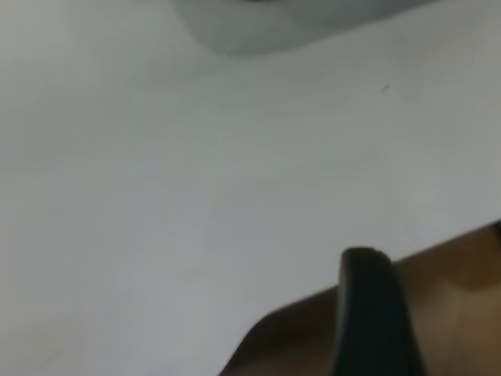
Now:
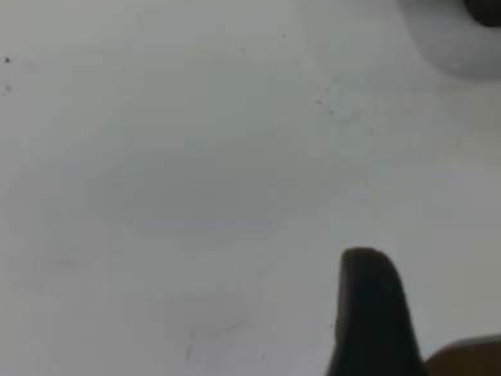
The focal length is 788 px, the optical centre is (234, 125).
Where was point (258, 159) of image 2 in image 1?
[53, 179]
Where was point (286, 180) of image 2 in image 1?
[84, 195]
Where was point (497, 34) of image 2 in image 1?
[264, 5]
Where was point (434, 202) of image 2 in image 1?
[229, 186]
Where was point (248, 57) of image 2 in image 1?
[23, 72]
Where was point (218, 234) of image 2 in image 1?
[26, 266]
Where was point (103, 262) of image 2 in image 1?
out of view
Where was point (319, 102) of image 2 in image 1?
[105, 107]
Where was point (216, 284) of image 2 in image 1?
[32, 318]
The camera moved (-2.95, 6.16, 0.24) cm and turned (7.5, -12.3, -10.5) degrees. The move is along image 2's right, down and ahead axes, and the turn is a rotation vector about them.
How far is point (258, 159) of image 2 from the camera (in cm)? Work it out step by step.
Same point in image 1: (53, 179)
Lens distortion: small
Corrected for the turn = (53, 179) rotated by (-7.5, 12.3, 10.5) degrees = (207, 263)
Disparity in y = 263 - 159 = 104 px
Pixels from centre = 263 - 125 = 138 px
Depth = (focal length * move down - pixels from centre * move ahead) / disparity = (788 * 6.16 - 138 * 0.24) / 104 = (4854.08 - 33.12) / 104 = 4820.96 / 104 = 46.4 cm
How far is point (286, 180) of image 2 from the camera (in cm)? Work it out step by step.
Same point in image 1: (84, 195)
Lens distortion: small
Corrected for the turn = (84, 195) rotated by (-7.5, 12.3, 10.5) degrees = (233, 285)
Disparity in y = 285 - 180 = 105 px
Pixels from centre = 285 - 125 = 160 px
Depth = (focal length * move down - pixels from centre * move ahead) / disparity = (788 * 6.16 - 160 * 0.24) / 105 = (4854.08 - 38.4) / 105 = 4815.68 / 105 = 45.9 cm
